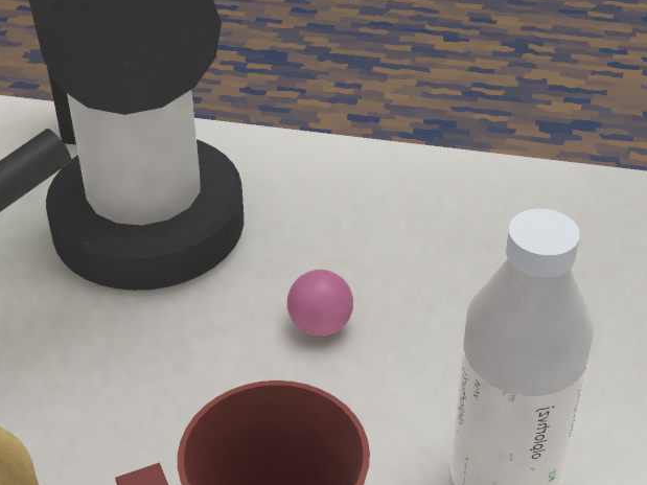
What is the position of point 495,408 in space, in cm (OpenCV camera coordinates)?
(8.0, 7.6, 54.1)

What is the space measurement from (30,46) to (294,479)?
6.569 ft

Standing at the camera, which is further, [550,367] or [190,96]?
[190,96]

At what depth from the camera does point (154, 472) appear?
602 millimetres

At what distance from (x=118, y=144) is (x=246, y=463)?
0.211 m

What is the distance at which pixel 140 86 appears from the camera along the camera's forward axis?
64.2cm

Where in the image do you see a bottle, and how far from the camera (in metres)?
(521, 379), 0.522 metres

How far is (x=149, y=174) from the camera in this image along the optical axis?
70.4 cm

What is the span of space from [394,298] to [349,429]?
0.607 feet

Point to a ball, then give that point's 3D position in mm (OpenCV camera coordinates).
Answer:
[320, 302], at (-2, 35, 678)

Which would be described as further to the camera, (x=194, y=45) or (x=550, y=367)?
(x=194, y=45)

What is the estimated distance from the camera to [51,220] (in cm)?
73.6

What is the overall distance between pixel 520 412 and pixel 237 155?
1.194 feet

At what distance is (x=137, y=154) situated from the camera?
0.691m

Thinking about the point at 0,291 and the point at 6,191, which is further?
the point at 0,291

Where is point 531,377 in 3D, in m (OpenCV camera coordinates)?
(0.092, 0.060, 0.520)

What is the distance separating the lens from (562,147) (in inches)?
85.33

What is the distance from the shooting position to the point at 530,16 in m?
2.509

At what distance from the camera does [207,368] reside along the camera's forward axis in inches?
27.02
